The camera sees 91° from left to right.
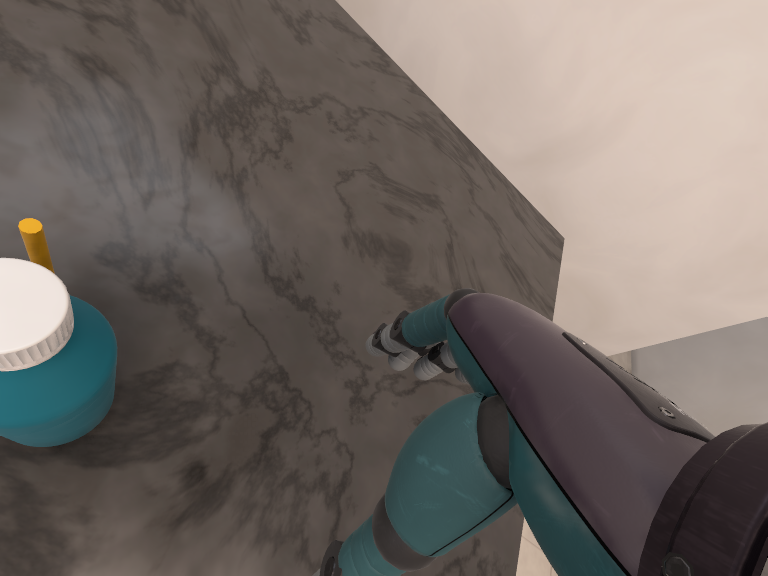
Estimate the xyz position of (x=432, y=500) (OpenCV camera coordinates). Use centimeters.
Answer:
(1.2, 5.3, 9.5)

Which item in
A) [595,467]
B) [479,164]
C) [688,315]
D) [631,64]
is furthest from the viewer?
[688,315]

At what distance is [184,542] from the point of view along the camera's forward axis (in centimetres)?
25.8

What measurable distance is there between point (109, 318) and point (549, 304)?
23.68 inches

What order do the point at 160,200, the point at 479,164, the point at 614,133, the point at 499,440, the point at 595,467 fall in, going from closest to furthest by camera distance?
the point at 595,467
the point at 499,440
the point at 160,200
the point at 479,164
the point at 614,133

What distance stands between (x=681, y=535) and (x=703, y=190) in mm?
1531

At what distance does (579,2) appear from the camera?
100.3cm

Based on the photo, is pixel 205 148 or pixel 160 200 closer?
pixel 160 200

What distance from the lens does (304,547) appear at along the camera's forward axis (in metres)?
0.297

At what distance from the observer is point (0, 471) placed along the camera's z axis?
8.83 inches

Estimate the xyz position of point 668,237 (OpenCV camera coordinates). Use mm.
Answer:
(1004, -178, 1331)

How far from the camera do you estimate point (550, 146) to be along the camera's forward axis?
127.8cm

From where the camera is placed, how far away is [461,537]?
0.098 metres

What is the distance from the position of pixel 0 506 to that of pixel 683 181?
1593 mm

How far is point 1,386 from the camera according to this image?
0.450 ft

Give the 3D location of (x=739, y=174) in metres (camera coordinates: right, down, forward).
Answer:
(1.060, -0.338, 1.124)

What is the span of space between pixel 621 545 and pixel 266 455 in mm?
297

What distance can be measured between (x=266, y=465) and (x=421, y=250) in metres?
0.318

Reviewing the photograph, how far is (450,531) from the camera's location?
9.6cm

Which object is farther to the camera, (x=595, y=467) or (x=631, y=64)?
(x=631, y=64)

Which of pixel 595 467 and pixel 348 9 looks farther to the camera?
pixel 348 9

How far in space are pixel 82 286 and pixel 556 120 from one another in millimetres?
1333

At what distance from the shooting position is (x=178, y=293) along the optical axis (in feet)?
1.042
